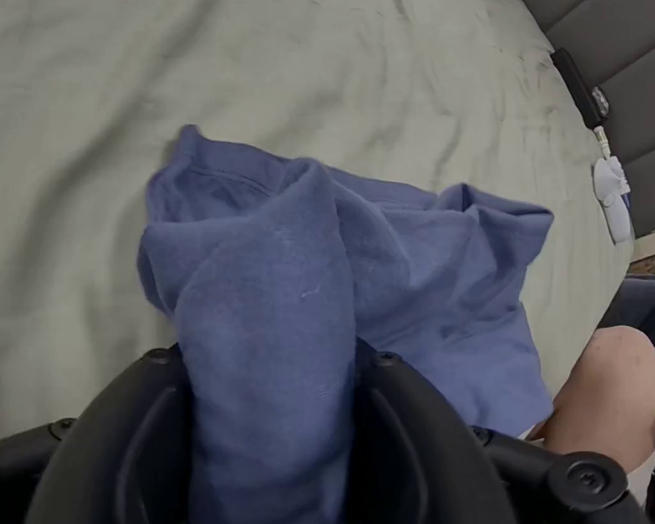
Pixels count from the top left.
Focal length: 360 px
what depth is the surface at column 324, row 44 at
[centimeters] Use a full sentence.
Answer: In camera coordinates, the surface at column 324, row 44 has a depth of 21.1 centimeters.
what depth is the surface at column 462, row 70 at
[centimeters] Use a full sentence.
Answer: In camera coordinates, the surface at column 462, row 70 has a depth of 30.8 centimeters.
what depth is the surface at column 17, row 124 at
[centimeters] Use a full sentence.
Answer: In camera coordinates, the surface at column 17, row 124 has a depth of 10.5 centimeters.
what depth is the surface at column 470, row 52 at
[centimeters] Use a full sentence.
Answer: In camera coordinates, the surface at column 470, row 52 has a depth of 33.4 centimeters.
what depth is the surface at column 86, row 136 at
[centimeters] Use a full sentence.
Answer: In camera coordinates, the surface at column 86, row 136 has a depth of 12.2 centimeters.
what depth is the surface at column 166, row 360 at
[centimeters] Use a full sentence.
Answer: In camera coordinates, the surface at column 166, row 360 has a depth of 9.3 centimeters.
